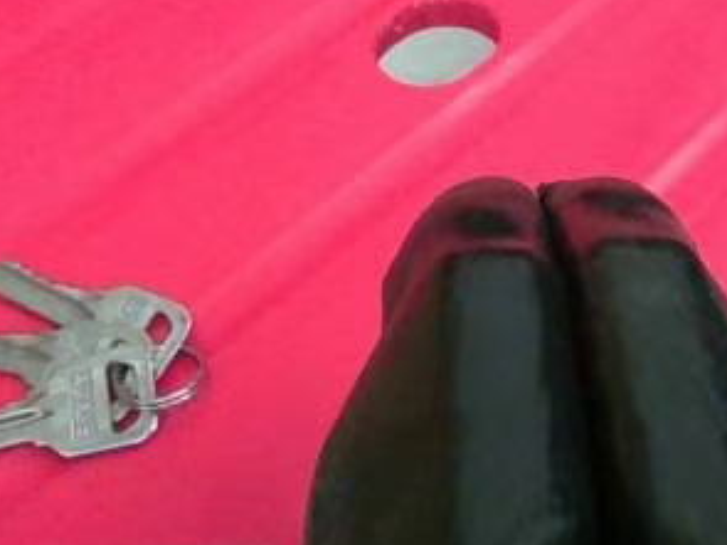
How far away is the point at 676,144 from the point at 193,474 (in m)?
0.12

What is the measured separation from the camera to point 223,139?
0.23 metres

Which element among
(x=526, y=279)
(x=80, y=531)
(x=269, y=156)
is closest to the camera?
(x=526, y=279)

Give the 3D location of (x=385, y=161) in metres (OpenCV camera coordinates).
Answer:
(0.005, -0.024, 0.218)

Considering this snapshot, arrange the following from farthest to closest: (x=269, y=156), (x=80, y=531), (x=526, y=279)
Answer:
(x=269, y=156)
(x=80, y=531)
(x=526, y=279)

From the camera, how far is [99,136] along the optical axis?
0.758ft

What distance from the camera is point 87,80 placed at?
0.792 feet

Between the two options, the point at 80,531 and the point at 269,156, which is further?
the point at 269,156

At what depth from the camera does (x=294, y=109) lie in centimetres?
22.8

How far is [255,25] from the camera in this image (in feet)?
0.80

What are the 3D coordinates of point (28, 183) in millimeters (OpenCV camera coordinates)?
(-72, -20, 226)

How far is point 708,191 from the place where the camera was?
205 millimetres

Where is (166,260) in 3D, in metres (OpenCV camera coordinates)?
(-0.039, -0.003, 0.210)

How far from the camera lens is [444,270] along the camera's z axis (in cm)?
7.2

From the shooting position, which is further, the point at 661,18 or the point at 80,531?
the point at 661,18

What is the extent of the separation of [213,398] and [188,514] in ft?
0.07

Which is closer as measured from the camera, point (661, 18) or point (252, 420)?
point (252, 420)

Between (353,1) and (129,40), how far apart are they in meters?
0.06

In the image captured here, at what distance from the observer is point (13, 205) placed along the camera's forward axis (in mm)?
223

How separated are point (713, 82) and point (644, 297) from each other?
0.17 metres

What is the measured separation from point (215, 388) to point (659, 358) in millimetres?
139

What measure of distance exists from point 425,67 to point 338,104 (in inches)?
1.00

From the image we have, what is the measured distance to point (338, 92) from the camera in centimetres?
23.0
